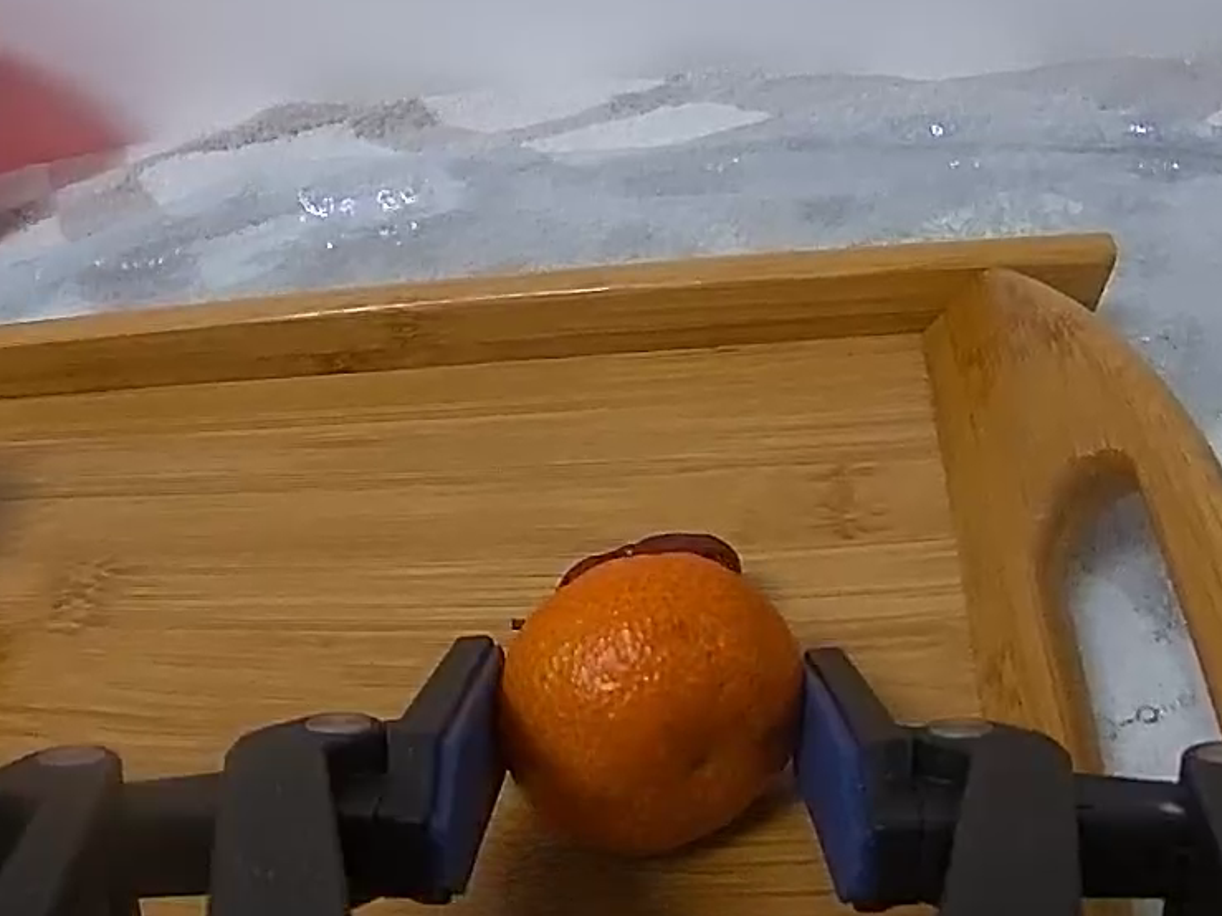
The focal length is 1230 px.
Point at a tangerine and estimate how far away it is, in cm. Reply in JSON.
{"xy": [650, 700], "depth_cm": 12.5}
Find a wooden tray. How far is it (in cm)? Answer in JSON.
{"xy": [1007, 457], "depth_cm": 20.5}
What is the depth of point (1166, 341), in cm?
26.7
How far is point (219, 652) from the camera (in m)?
0.205
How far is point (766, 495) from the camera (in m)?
0.222
